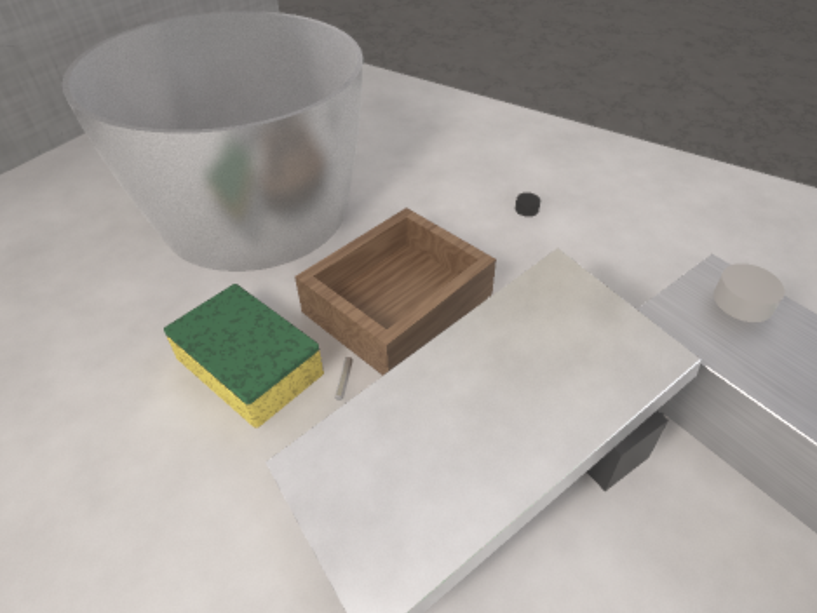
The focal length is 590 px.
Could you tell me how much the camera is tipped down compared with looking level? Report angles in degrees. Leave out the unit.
46
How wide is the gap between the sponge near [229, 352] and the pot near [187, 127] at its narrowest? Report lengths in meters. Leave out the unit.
0.038
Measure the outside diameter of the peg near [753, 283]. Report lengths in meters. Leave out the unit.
0.035
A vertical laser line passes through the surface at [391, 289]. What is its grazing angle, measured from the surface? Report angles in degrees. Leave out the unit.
90
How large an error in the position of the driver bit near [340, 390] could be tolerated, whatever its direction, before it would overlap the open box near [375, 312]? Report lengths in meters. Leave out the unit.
0.005
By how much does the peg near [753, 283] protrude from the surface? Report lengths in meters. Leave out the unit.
0.015
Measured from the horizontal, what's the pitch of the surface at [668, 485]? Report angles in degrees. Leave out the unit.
0
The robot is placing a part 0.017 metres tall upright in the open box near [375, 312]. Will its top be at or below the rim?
Yes.
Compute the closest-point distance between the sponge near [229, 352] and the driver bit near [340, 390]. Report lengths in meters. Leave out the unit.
0.011
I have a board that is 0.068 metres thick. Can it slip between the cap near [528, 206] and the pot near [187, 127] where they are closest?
Yes.
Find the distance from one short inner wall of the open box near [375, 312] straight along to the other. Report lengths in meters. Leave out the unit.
0.091
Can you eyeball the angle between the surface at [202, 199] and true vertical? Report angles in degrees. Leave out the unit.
10
